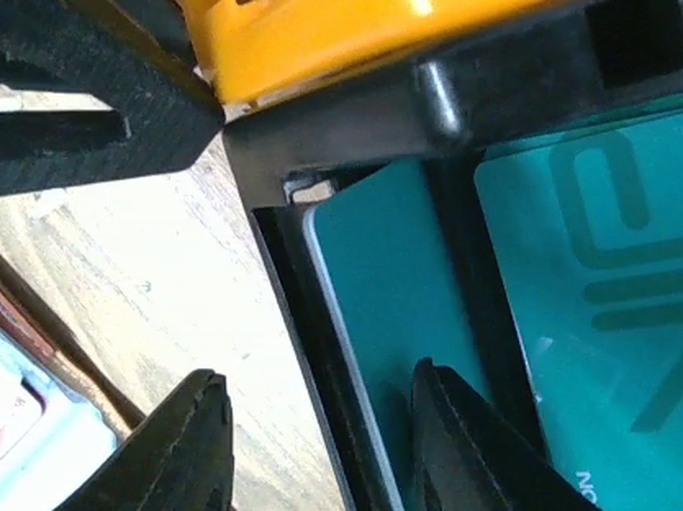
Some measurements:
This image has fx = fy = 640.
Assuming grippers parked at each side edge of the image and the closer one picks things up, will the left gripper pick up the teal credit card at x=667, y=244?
no

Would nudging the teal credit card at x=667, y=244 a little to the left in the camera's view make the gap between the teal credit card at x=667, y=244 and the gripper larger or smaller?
smaller

